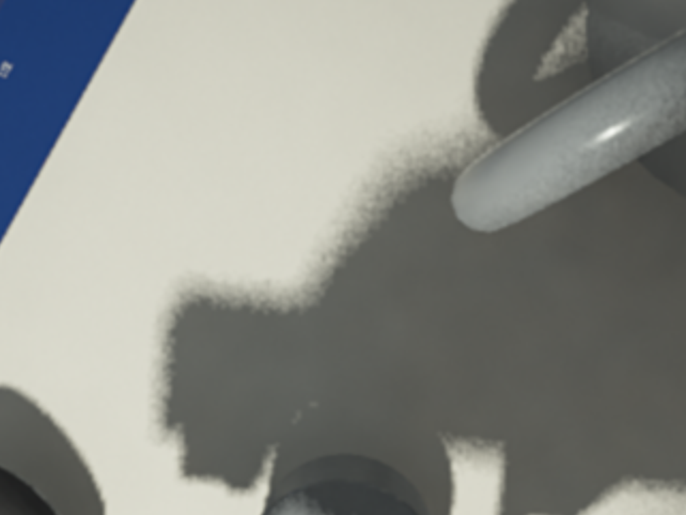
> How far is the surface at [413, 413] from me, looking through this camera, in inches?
6.9 in
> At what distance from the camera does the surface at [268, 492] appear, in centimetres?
17.7 cm
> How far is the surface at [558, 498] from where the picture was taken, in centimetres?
17.5 cm
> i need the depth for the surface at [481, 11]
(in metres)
0.177 m
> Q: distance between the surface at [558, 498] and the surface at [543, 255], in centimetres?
4.6 cm
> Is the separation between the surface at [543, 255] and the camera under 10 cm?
Nope
